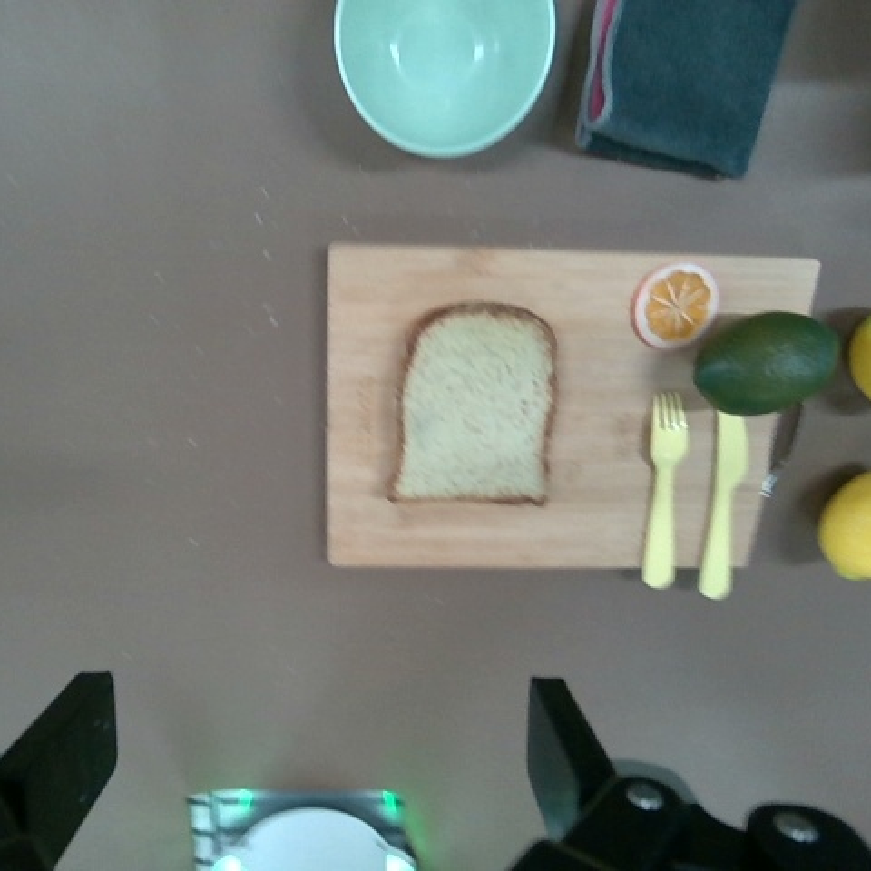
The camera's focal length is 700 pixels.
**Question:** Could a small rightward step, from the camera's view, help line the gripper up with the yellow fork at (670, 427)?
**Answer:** yes

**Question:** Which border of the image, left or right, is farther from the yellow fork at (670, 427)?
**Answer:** left

